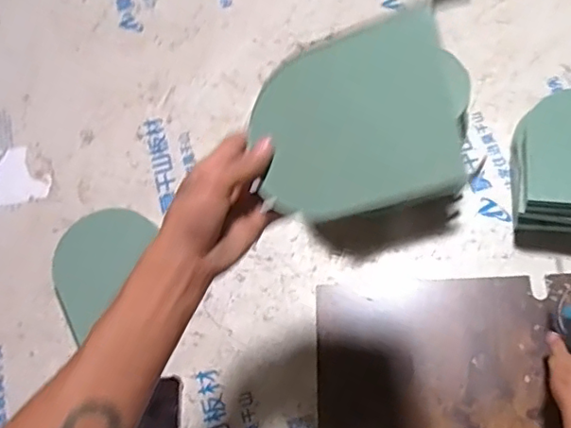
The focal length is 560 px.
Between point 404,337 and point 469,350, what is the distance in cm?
8.1

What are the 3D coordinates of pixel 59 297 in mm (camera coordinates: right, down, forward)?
(-299, 113, 785)

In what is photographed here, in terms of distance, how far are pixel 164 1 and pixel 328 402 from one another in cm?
71.7

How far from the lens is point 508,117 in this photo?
2.665 feet

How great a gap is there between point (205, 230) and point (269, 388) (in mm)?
315

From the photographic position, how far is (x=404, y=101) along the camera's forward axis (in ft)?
1.651

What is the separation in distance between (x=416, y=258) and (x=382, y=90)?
0.306 meters

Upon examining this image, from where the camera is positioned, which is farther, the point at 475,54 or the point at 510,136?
the point at 475,54

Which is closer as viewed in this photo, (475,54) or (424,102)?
(424,102)

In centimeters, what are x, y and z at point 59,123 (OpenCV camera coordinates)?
(-34.0, -13.6, 91.2)

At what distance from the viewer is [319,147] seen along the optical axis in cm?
49.9

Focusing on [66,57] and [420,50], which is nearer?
[420,50]

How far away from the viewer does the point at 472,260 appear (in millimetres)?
723

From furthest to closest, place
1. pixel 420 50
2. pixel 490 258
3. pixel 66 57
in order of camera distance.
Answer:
pixel 66 57
pixel 490 258
pixel 420 50

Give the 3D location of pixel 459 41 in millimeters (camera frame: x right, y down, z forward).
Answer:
(276, -270, 879)

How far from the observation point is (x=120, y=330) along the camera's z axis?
429mm

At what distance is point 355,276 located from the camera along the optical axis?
0.738 meters

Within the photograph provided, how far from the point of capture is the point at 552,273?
690 mm

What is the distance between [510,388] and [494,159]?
0.324m

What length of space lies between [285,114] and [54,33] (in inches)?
25.63

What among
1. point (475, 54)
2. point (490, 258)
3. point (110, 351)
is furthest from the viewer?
point (475, 54)

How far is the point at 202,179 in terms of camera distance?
45.3 cm

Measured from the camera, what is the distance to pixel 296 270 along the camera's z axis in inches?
29.73
